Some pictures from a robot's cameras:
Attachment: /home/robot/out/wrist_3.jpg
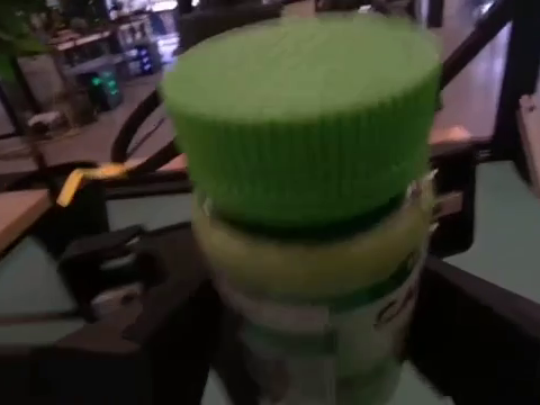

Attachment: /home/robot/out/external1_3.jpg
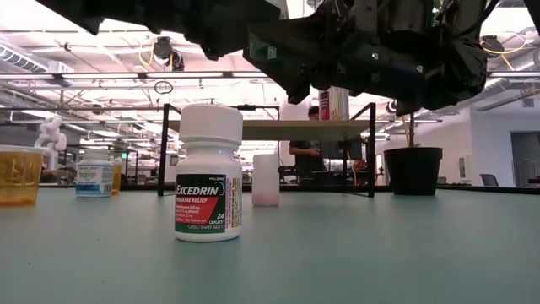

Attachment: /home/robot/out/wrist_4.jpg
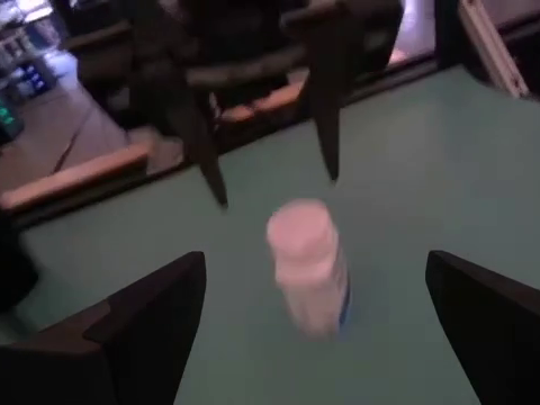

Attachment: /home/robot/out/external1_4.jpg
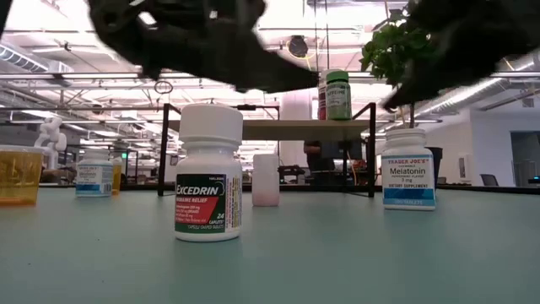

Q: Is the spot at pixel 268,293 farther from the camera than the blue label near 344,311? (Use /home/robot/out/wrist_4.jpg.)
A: yep
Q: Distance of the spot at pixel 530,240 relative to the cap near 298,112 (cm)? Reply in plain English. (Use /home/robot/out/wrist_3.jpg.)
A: Straight-line distance, the cap near 298,112 to the spot at pixel 530,240: 43.8 cm.
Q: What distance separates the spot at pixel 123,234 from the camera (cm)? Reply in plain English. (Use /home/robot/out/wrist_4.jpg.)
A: The distance from the camera to the spot at pixel 123,234 comes out to 41.3 cm.
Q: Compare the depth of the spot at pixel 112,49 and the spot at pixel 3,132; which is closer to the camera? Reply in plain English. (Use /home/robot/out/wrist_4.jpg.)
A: In the comparison between the spot at pixel 112,49 and the spot at pixel 3,132, the closer to the camera is the spot at pixel 112,49.
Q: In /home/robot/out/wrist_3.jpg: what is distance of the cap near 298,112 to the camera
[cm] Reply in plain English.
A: The cap near 298,112 is at a depth of 4.7 cm.
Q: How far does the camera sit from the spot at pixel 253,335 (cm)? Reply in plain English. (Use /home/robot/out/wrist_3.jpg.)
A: The depth of the spot at pixel 253,335 is 7.4 cm.
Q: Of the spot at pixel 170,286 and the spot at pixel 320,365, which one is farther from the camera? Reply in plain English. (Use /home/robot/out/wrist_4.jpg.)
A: Of the spot at pixel 320,365 and the spot at pixel 170,286, the one with the larger depth is the spot at pixel 320,365.
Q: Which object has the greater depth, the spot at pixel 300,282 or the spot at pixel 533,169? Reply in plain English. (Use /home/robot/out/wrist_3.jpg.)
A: Looking at the spot at pixel 300,282 and the spot at pixel 533,169, the one further back is the spot at pixel 533,169.
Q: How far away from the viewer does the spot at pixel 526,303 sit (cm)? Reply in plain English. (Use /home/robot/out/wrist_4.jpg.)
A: Along the camera's viewing axis, the spot at pixel 526,303 is 6.8 cm out.
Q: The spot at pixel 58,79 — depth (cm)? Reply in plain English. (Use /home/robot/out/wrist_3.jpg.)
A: The camera is separated from the spot at pixel 58,79 by 410.4 cm.
